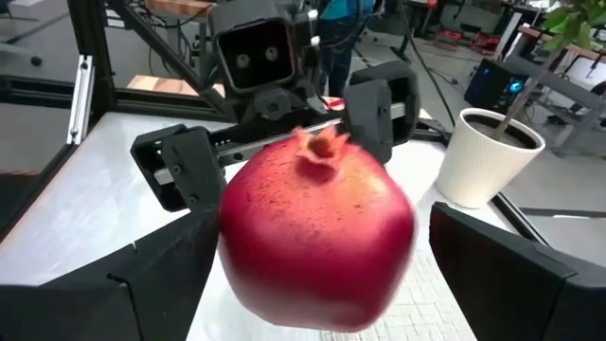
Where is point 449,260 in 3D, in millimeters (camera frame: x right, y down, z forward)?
(47, 28, 96)

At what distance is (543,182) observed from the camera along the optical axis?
2324mm

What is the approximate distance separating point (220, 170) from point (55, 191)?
14.09 inches

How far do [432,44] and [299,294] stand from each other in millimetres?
5549

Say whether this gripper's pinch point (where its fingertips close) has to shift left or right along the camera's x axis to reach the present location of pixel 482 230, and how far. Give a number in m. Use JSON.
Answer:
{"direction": "right", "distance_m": 0.040}

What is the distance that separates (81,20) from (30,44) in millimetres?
2836

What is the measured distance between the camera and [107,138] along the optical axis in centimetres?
51.6

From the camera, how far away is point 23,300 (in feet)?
0.125

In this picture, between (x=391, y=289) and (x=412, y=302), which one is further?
(x=412, y=302)

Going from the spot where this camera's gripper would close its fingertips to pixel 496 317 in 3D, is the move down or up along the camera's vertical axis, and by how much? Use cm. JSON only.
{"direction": "down", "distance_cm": 1.9}

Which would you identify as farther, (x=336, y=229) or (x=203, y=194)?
(x=203, y=194)

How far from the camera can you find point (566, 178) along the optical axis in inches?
96.14

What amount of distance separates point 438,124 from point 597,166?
3.019 meters

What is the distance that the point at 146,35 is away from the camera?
50.5cm

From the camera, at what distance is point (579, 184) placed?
7.891ft

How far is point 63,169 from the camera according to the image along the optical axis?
44.5 cm

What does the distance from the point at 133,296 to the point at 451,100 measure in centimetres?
368.2

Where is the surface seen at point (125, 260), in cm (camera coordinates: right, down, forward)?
(-3.8, 2.0, 6.6)

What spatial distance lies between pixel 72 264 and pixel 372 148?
1.150ft

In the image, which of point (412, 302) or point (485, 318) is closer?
point (485, 318)

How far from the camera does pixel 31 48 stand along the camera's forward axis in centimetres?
240.6

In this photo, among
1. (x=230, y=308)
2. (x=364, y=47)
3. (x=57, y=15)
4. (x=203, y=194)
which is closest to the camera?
(x=203, y=194)

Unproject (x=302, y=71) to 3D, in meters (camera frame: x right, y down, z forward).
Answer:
(0.001, -0.062, 0.197)

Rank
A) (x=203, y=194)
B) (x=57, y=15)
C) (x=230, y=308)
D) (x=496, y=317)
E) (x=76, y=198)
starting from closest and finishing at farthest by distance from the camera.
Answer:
(x=496, y=317)
(x=203, y=194)
(x=230, y=308)
(x=76, y=198)
(x=57, y=15)

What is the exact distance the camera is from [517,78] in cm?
299.6

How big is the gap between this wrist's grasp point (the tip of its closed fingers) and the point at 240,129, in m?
0.108

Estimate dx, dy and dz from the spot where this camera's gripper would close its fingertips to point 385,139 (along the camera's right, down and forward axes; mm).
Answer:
(42, -37, 80)
